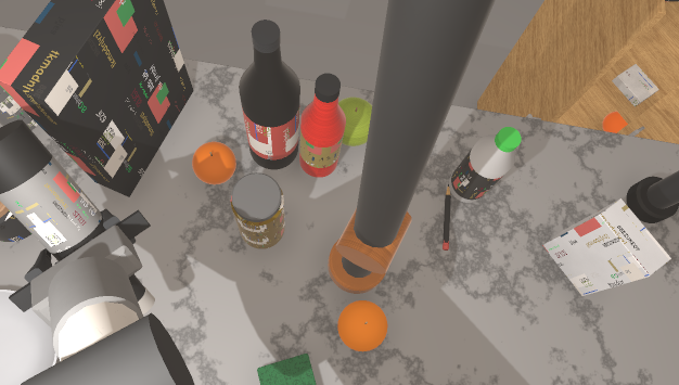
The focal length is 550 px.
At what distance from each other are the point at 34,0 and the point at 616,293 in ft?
6.60

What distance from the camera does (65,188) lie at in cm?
52.0

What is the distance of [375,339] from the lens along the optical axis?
72.7 centimetres

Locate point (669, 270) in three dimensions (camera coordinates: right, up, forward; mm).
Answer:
(514, -122, 850)

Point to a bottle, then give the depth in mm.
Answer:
[485, 165], 735 mm

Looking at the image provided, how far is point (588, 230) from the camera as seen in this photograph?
72.5 centimetres

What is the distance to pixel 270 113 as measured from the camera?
0.67 metres

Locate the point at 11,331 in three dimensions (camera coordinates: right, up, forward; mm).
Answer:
(-438, -185, 740)

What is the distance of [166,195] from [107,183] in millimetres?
82

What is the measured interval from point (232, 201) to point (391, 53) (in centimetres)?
42.4

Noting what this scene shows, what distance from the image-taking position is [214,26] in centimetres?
194.9

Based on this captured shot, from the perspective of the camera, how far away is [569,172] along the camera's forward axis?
890 millimetres

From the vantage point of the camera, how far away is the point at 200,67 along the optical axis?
2.939 feet

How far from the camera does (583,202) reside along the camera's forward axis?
87.5 cm

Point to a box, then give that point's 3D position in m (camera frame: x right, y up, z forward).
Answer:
[606,249], at (0.349, -0.075, 0.713)
